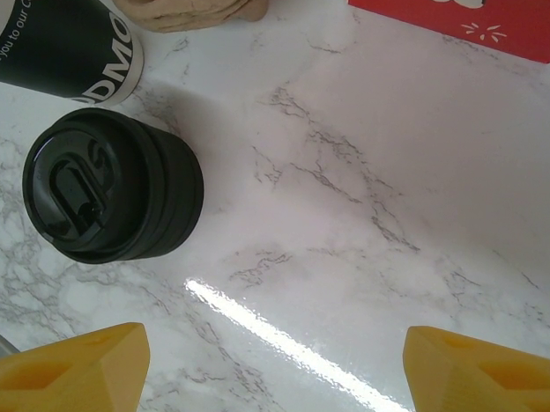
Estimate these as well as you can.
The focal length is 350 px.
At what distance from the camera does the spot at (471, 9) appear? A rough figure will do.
Approximately 15 centimetres.
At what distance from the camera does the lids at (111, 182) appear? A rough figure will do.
Approximately 18 centimetres.
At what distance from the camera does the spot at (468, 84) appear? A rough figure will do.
Approximately 18 centimetres.
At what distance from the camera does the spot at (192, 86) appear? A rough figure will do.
Approximately 24 centimetres.
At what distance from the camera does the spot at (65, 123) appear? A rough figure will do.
Approximately 19 centimetres.
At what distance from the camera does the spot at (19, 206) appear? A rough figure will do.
Approximately 29 centimetres.
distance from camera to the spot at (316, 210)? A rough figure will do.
Approximately 20 centimetres.
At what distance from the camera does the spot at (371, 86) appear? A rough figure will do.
Approximately 19 centimetres.
